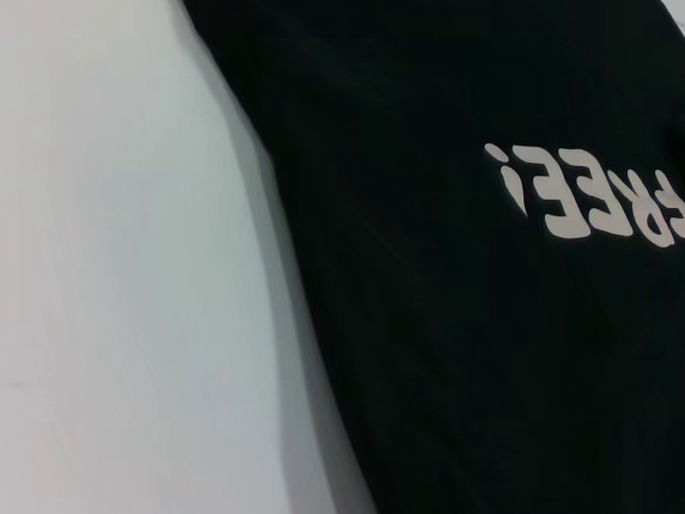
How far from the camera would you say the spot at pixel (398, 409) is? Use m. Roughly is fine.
0.23 m, roughly.
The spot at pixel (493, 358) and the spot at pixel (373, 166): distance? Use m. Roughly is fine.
0.09 m or so.
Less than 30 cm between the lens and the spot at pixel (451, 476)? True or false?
true
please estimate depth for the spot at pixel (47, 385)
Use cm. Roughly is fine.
18 cm or so.
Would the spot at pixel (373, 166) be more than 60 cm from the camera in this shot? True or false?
false
